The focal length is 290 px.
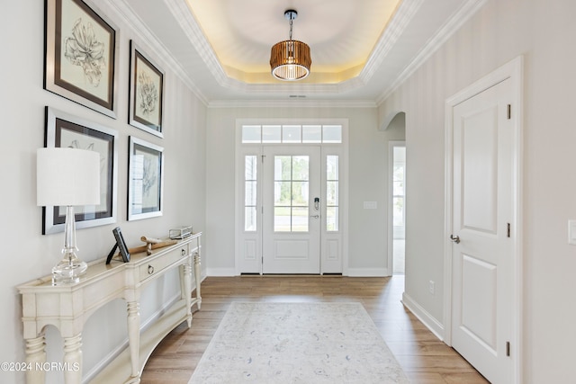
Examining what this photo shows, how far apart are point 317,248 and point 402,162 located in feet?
13.3

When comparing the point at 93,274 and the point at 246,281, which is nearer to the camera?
the point at 93,274

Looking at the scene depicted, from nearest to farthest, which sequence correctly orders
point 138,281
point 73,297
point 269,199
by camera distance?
1. point 73,297
2. point 138,281
3. point 269,199

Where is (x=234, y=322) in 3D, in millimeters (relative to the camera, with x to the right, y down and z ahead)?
(-549, 1337, 2957)

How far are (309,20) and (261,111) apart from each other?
1856 millimetres

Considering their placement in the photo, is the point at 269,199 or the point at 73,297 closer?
the point at 73,297

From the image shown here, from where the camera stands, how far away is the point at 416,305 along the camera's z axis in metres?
3.19

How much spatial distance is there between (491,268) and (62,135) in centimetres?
289

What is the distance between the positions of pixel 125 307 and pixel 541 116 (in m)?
3.15

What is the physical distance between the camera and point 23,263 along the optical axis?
1479 millimetres

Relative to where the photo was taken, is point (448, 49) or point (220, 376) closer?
point (220, 376)

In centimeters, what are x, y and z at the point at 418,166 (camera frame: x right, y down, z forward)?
(143, -28, 315)

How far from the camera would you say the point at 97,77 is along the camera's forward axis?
1996 millimetres

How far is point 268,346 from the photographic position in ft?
8.18

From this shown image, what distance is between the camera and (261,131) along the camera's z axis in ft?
15.3

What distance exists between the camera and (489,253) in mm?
2039

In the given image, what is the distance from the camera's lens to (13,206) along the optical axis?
55.7 inches

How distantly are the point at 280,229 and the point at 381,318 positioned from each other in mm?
2065

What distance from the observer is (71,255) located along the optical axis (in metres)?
1.50

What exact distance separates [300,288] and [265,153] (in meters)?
2.13

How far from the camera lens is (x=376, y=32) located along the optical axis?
10.5 ft

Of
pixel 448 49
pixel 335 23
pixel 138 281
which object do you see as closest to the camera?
pixel 138 281

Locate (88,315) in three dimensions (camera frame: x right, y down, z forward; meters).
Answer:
(-1.03, 0.64, 1.49)
